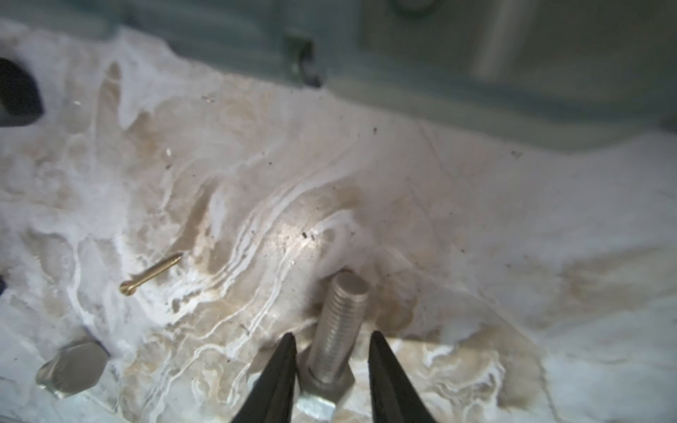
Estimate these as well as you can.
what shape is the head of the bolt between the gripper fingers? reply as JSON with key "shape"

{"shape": "hexagonal"}

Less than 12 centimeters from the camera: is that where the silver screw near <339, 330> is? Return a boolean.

True

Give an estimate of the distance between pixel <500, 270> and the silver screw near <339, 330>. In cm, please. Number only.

5.9

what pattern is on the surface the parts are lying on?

marble-like swirls and veins

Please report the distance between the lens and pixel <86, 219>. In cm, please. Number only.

11.3

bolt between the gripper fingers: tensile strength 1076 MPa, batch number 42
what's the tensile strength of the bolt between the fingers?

The bolt's tensile strength is 1076 MPa.

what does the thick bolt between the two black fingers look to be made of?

silver-grey metal

